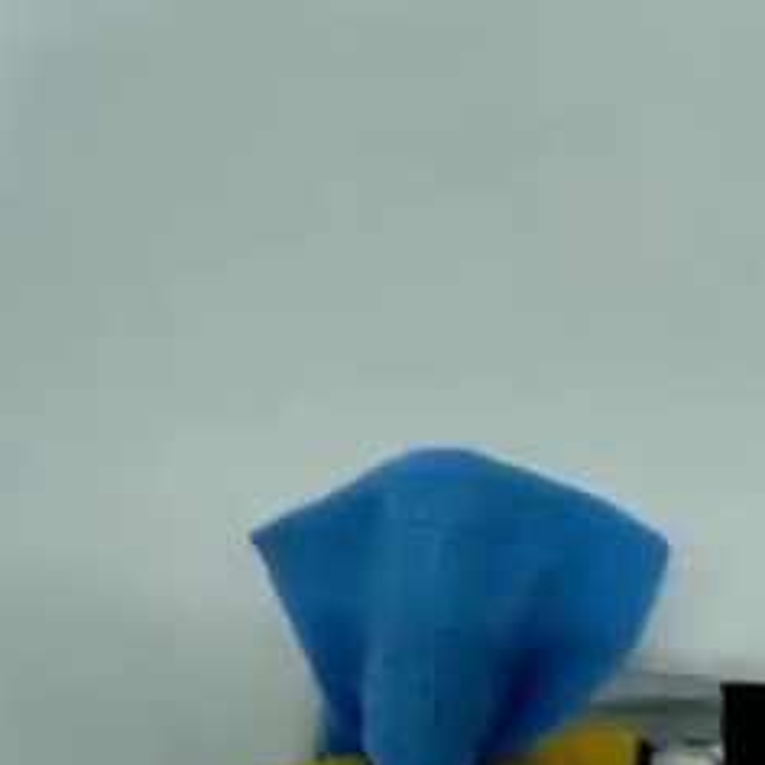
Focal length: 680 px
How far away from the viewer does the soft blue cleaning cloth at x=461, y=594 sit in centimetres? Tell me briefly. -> Roughly 10.1 cm from the viewpoint.
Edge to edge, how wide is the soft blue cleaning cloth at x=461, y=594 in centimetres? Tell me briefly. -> Approximately 5.5 cm.
